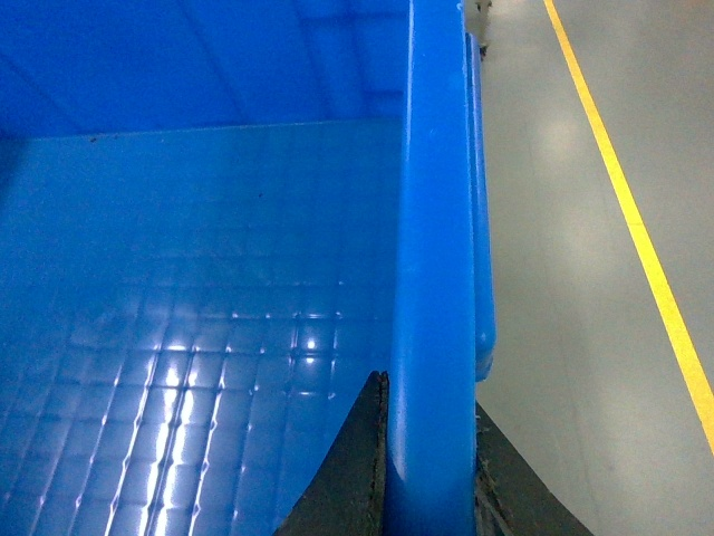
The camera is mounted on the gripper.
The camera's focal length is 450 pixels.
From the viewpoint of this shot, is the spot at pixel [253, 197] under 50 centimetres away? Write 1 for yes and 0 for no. 1
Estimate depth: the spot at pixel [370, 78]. 27.2 centimetres
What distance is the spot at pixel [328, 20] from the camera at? 23.6 centimetres
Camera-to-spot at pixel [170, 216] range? 30.7 centimetres
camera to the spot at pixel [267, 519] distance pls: 22.0 centimetres
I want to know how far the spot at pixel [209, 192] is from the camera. 30.8 centimetres
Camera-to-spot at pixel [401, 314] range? 8.7 centimetres
